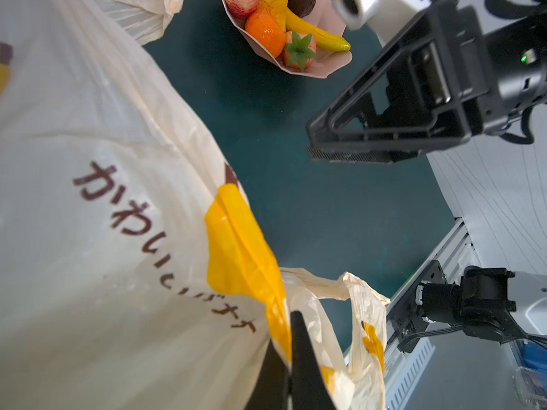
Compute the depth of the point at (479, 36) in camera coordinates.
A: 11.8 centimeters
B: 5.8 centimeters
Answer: A
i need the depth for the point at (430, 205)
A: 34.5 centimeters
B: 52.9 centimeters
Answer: B
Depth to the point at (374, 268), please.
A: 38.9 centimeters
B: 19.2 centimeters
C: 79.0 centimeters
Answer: A
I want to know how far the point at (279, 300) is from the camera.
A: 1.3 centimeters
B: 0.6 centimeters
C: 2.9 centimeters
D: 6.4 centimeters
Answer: D
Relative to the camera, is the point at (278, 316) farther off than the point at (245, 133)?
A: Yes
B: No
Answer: B
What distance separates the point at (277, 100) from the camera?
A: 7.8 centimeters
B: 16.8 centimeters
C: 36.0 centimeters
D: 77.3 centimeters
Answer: C
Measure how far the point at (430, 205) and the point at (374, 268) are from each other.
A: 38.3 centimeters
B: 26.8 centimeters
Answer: B
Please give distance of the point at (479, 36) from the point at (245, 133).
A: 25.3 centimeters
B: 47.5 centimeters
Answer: A
